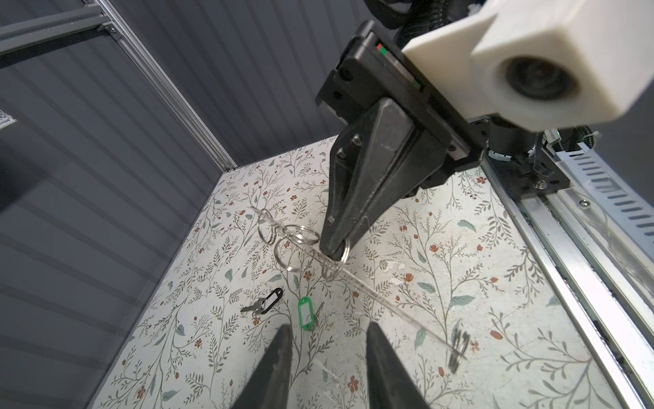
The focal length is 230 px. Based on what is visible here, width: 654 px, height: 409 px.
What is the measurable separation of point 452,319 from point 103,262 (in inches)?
25.77

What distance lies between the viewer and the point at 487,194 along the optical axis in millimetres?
361

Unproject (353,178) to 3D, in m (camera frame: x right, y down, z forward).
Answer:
(0.014, -0.013, 0.122)

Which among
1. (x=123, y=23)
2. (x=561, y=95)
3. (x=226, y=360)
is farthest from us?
(x=123, y=23)

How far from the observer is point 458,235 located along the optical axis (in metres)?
0.34

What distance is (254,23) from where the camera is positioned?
557 mm

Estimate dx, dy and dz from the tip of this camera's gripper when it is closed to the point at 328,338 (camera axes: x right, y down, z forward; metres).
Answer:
(0.003, 0.121, 0.222)

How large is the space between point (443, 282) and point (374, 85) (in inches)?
10.88

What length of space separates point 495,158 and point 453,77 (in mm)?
352

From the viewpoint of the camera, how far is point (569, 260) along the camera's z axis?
0.879 ft

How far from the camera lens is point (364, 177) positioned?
0.384 feet

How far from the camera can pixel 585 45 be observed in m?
0.05

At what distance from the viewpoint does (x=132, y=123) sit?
58.5 cm

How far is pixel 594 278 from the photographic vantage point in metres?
0.25

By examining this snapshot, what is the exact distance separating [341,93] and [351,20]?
0.52 meters

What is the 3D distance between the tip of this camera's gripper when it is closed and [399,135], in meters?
0.10

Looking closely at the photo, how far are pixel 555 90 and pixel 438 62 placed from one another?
0.178ft

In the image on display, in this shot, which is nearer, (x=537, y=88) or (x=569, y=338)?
(x=537, y=88)

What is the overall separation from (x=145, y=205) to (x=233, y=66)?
1.348 ft

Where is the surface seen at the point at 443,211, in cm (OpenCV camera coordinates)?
(18.8, 1.0, 37.2)

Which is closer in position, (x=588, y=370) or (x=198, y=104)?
(x=588, y=370)

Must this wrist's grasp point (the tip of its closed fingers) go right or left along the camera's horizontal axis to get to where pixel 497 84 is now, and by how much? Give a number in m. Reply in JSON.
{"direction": "right", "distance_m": 0.057}

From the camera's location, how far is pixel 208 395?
330 mm

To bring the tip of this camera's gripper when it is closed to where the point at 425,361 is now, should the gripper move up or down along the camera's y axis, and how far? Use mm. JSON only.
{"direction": "down", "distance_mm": 115}

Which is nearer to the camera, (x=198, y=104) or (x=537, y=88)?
(x=537, y=88)

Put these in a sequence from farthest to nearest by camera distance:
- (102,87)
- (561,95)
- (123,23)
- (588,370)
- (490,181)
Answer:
(123,23) > (102,87) > (490,181) > (588,370) > (561,95)

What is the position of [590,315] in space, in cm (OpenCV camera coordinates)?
(27.3, 10.7, 23.7)
